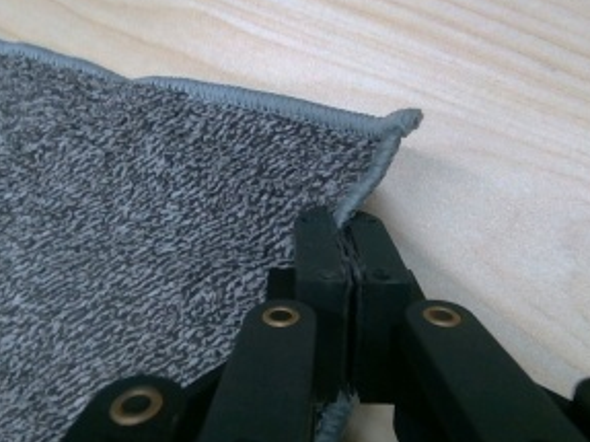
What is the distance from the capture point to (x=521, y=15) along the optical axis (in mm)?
133

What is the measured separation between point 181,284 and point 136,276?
0.011 m

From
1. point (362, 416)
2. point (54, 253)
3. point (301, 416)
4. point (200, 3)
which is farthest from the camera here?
point (200, 3)

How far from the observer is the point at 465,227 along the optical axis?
114mm

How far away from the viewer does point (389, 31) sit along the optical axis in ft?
0.450

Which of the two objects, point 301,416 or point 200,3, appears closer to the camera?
point 301,416

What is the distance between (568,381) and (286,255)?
0.069 m

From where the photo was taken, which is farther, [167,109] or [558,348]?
[167,109]

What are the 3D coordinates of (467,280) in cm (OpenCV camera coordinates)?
(4.2, 1.5, 10.9)

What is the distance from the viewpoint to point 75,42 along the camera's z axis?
0.506ft

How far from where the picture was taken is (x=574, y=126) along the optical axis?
11.9cm

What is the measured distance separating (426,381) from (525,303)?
5.8cm

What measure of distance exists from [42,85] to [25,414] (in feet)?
0.323

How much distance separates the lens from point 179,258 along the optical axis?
9.9 cm

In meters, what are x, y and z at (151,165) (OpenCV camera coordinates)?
(-0.037, -0.014, 0.114)

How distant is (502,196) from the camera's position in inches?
4.53

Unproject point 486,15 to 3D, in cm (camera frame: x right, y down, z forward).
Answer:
(5.8, -6.3, 13.4)

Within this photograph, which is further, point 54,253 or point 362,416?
point 54,253

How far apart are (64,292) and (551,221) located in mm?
118

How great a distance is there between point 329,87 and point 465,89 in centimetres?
3.9

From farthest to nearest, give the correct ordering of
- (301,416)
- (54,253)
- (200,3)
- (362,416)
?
(200,3), (54,253), (362,416), (301,416)

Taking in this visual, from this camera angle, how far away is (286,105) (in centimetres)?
11.3

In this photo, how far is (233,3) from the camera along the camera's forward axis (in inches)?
5.91
